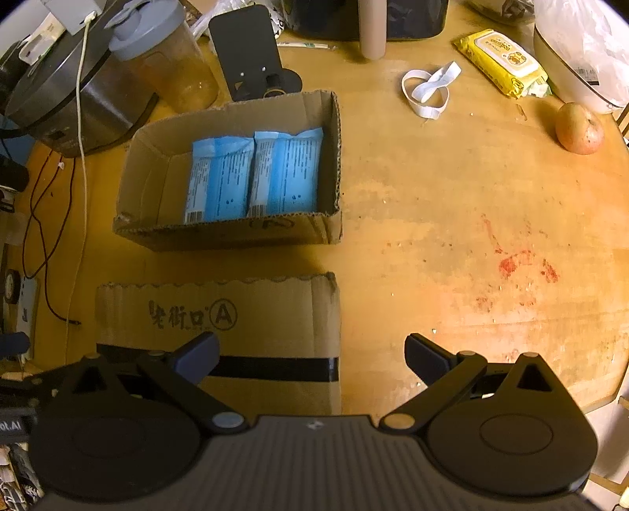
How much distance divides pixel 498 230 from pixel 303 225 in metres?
0.212

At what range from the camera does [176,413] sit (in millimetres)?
55

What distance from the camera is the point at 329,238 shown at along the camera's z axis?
10.43 inches

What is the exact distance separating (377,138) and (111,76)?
343 mm

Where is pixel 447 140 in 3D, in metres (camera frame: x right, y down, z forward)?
(0.157, -0.145, 0.294)

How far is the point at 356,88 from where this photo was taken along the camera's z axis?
0.321 meters

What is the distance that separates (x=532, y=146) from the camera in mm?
278

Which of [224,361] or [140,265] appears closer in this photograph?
[224,361]

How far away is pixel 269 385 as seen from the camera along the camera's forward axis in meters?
0.189

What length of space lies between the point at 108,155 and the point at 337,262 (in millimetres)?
402

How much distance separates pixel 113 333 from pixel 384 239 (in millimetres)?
274

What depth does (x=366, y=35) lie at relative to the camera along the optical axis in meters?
0.261

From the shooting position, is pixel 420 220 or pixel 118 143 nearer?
pixel 420 220

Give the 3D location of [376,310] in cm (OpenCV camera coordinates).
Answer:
(6.0, 4.4, 27.3)

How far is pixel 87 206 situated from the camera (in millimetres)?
350

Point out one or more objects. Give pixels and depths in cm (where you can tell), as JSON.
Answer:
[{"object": "white band", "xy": [427, 89]}, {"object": "open cardboard box", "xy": [236, 232], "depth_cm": 25.1}, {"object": "yellow wipes pack", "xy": [499, 61], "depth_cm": 26.6}, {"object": "apple", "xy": [578, 128]}, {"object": "flat cardboard lid", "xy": [220, 318], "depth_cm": 20.2}]

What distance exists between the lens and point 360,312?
27.4cm

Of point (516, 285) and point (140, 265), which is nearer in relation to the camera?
point (516, 285)
